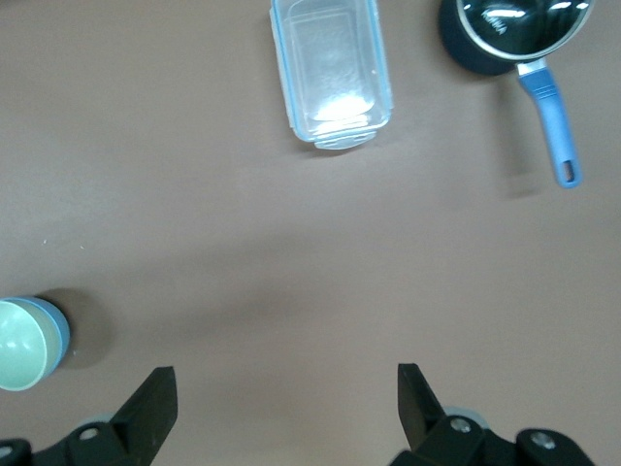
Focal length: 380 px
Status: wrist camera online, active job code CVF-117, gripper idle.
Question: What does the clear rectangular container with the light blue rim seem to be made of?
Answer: It seems to be made of clear plastic or glass.

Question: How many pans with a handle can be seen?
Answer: One

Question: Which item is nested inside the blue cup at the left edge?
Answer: A light green cup

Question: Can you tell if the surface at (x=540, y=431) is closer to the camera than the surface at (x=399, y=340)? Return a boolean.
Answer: True

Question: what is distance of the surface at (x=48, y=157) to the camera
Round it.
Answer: ~58 cm

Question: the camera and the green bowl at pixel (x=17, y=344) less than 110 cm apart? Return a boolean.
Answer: True

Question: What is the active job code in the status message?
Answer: CVF-117

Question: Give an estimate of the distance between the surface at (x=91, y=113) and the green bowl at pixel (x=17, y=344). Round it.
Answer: ~37 cm

